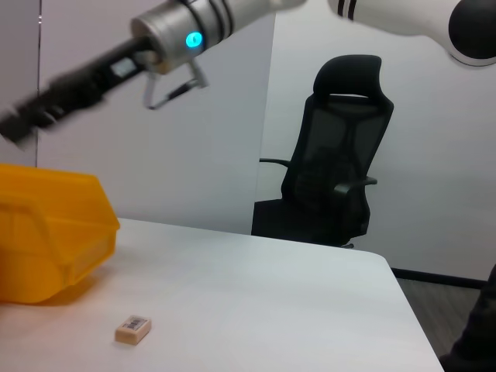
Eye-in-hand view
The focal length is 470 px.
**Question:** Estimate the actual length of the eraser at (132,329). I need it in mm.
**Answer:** 32 mm, roughly.

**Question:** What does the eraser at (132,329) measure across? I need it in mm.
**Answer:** Around 23 mm, I'd say.

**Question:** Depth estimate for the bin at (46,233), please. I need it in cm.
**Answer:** Its depth is about 45.7 cm.

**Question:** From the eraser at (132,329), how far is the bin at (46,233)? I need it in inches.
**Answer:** 4.9 in

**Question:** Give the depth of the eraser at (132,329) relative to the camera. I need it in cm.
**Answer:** Its depth is about 43.8 cm.

